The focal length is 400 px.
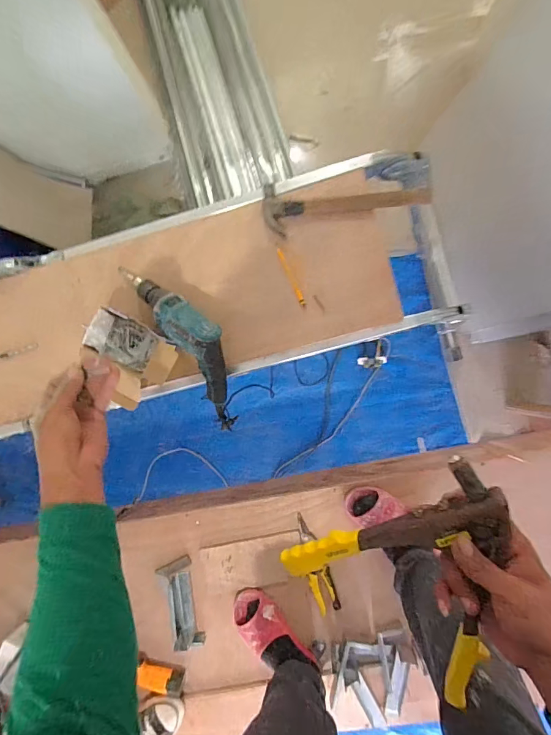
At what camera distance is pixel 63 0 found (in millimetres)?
1378

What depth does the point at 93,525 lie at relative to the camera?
433mm

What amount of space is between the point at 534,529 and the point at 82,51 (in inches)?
87.45

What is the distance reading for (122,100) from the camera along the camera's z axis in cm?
167.8

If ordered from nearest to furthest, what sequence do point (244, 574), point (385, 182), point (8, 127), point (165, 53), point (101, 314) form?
point (101, 314) < point (385, 182) < point (244, 574) < point (8, 127) < point (165, 53)

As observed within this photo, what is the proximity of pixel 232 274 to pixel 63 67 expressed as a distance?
134.8 cm

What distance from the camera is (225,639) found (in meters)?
1.043

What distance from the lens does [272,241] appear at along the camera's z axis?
2.626 ft

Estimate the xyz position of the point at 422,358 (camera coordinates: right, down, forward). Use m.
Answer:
(0.620, -0.038, 1.693)

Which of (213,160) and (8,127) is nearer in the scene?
(8,127)

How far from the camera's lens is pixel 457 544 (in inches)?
14.15

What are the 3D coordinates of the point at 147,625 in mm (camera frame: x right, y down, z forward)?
(-341, 689, 1069)

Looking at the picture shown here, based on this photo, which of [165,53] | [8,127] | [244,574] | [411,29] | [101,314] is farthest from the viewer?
[165,53]

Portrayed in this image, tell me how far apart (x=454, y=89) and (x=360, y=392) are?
1277 mm

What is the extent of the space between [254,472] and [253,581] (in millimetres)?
756

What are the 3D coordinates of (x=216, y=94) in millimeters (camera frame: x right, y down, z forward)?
(-256, -1183, 1737)

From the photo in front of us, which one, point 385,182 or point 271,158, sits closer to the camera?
point 385,182

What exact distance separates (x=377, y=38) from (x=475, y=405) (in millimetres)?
1631

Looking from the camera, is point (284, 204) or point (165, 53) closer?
point (284, 204)

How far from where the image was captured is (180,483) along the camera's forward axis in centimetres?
175.9

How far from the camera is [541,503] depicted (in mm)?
1112

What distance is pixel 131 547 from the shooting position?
1078 millimetres

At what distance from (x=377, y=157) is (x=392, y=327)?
0.342 m
